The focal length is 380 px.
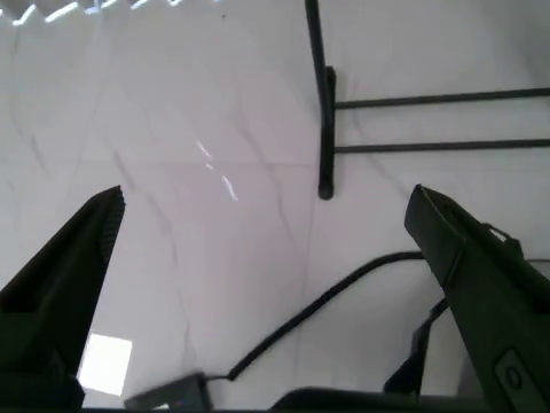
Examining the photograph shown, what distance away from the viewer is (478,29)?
109.2cm

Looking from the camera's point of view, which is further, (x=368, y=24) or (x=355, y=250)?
(x=368, y=24)

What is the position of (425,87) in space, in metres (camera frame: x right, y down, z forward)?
(0.402, -0.320, 1.055)

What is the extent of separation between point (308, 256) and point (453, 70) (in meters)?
0.638

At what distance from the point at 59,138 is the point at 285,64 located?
80.8 cm

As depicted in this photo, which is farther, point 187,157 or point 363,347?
point 187,157

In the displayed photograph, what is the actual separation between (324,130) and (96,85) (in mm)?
845

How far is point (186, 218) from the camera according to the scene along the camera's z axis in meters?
1.041

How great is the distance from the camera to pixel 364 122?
1.050 m

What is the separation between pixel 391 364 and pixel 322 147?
1.771 ft

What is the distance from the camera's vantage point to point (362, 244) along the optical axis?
93.5cm

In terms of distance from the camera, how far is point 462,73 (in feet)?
3.450

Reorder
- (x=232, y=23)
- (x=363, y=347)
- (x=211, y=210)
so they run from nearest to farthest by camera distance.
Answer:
(x=363, y=347) < (x=211, y=210) < (x=232, y=23)

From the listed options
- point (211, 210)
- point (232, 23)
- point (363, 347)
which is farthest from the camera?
point (232, 23)

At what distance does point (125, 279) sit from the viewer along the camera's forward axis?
100.8cm

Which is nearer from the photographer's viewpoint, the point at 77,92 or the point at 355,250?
the point at 355,250

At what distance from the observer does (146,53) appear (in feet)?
4.231

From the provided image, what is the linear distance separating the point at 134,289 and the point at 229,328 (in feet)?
0.957

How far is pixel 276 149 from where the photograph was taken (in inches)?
42.02

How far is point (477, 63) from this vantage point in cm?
105.6

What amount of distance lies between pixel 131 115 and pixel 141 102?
55 millimetres

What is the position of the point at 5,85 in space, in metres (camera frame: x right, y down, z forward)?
(-1.068, -0.481, 1.373)

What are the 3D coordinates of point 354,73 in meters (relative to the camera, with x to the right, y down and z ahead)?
(0.226, -0.382, 1.110)
